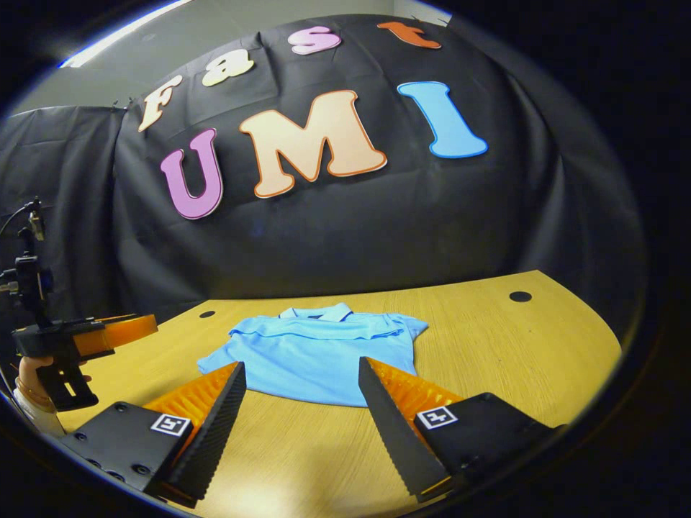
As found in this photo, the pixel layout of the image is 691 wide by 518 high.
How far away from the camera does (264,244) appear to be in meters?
0.627

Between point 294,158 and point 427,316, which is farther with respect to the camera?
point 294,158

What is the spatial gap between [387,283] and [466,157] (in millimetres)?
456

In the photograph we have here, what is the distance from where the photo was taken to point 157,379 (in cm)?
25.3

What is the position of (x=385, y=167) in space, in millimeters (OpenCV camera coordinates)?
(111, -260, 542)

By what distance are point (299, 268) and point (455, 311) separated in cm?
42.9

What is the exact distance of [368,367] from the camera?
13.4cm

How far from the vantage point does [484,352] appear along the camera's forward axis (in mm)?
277

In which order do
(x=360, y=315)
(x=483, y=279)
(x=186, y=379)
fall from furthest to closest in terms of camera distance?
(x=483, y=279) > (x=360, y=315) > (x=186, y=379)

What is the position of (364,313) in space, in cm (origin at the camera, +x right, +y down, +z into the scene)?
(4.6, 13.6, 50.2)

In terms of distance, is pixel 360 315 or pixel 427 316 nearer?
pixel 427 316

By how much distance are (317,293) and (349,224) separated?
0.245 meters

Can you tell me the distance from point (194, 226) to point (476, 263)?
854mm

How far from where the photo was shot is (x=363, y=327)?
0.436 metres

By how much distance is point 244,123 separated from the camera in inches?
20.62

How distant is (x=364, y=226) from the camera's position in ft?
1.915

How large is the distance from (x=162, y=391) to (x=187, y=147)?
0.766 metres

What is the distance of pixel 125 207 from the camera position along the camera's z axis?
0.581 m

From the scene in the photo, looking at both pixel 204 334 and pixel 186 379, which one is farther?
pixel 204 334

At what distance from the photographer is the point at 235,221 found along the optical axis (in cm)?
60.7

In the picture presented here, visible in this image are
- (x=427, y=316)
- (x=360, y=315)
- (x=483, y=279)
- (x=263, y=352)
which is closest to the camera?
(x=263, y=352)

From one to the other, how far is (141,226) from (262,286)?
0.560m

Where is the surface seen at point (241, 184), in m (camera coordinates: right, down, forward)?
(-0.285, -0.245, 0.574)
